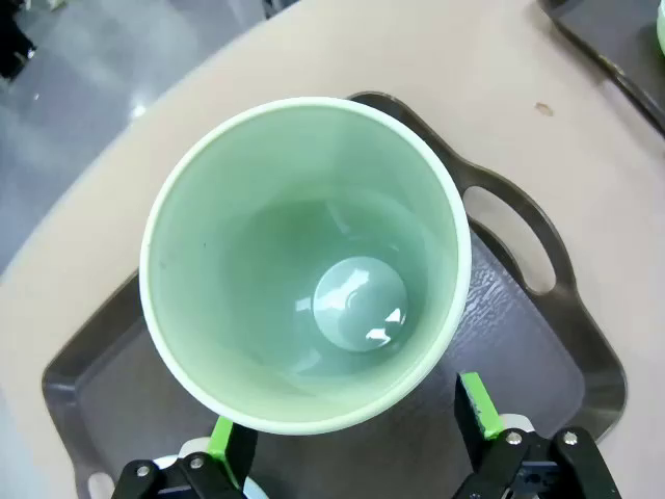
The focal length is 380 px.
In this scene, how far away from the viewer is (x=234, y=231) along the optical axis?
12.7 cm

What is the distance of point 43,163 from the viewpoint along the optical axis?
1.38 meters

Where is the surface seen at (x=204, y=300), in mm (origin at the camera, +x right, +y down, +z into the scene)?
(-39, 14, 115)

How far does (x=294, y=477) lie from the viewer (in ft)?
0.72

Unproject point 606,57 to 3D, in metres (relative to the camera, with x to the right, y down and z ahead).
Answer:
(0.269, -0.192, 0.252)

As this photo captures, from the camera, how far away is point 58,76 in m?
1.51

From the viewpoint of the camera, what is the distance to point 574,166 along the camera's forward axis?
25.4cm

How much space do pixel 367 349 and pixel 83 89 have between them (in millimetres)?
1951

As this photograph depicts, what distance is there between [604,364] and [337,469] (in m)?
0.20

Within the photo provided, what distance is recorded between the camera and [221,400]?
8.3 cm

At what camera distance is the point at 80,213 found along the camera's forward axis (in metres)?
0.28

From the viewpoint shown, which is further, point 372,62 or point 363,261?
point 372,62

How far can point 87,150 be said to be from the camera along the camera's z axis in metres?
1.37

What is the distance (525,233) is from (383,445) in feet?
0.58

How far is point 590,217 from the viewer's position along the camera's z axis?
0.24 meters

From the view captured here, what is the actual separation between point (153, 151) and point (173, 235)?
0.22m

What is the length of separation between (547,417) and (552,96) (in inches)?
10.26

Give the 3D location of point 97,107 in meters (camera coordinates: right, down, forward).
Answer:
(-1.048, -0.687, 1.412)

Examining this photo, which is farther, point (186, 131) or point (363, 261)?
point (186, 131)

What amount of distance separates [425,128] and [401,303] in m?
0.14
